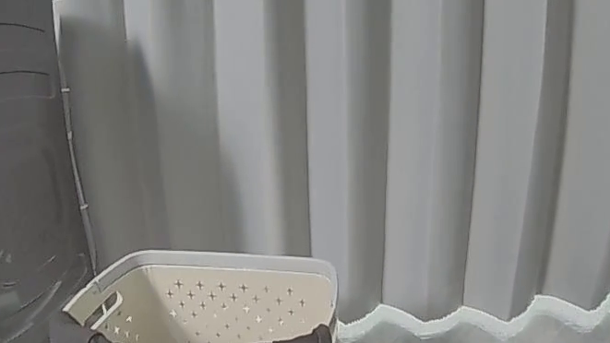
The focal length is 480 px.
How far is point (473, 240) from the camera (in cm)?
117.1
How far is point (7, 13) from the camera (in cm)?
68.6
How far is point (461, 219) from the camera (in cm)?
113.0
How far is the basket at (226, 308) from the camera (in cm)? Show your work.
Physical size ≈ 42.0 cm
Edge pixels: (71, 299), (334, 315)
Size in the image = √((334 - 71)² + (315 - 299)²) = 263 px
Depth = focal length × physical size / size in the image = 480 × 42.0 / 263 = 76.7 cm
